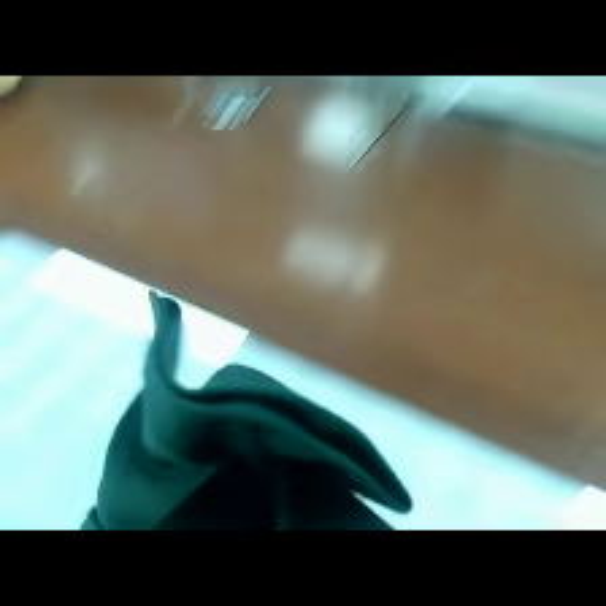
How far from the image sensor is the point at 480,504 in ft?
2.209

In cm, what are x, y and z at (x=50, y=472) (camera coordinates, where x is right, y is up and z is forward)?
(-24.7, -15.7, 71.8)

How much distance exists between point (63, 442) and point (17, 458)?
54 mm

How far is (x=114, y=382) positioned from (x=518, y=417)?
482mm

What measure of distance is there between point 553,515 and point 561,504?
0.67 inches

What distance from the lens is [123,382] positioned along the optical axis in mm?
796

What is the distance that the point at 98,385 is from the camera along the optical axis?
794 millimetres

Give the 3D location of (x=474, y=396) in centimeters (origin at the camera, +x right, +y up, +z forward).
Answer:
(22.7, -6.4, 66.7)

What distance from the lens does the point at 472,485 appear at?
0.687 metres

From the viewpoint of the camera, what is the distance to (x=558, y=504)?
0.668m

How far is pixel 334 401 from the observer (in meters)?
0.762

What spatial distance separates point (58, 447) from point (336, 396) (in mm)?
341

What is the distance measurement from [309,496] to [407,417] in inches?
24.39

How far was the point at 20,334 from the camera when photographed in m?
0.855

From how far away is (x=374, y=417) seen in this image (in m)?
0.747

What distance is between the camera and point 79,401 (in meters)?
0.780

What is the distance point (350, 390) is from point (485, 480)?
18.6cm

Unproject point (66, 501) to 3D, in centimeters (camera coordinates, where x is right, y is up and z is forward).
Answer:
(-22.1, -18.5, 69.6)
